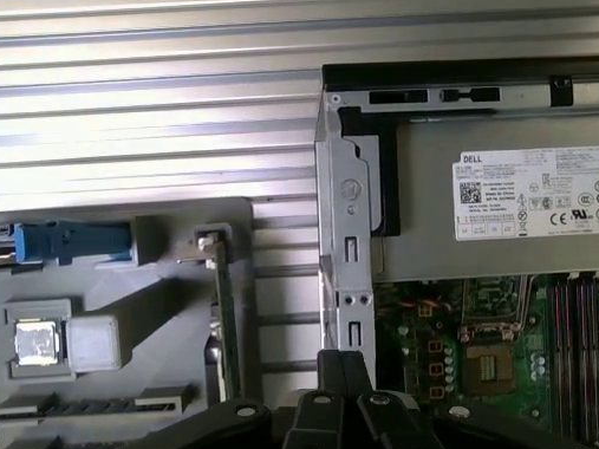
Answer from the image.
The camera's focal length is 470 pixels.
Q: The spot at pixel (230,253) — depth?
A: 33.9 centimeters
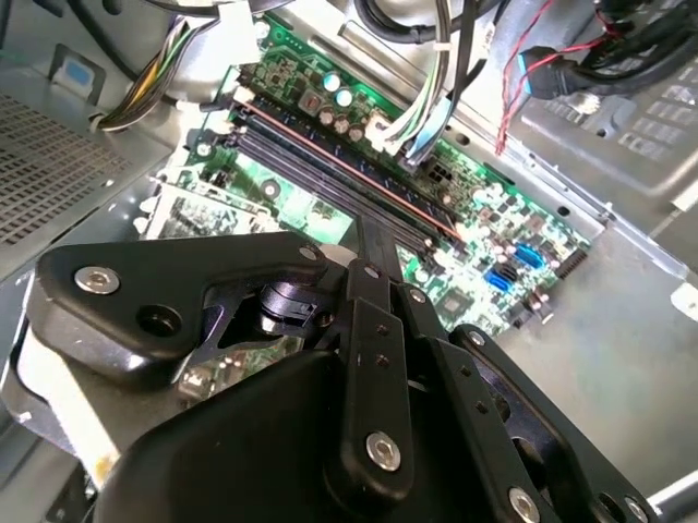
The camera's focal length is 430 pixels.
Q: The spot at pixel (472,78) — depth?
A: 22.9 centimeters
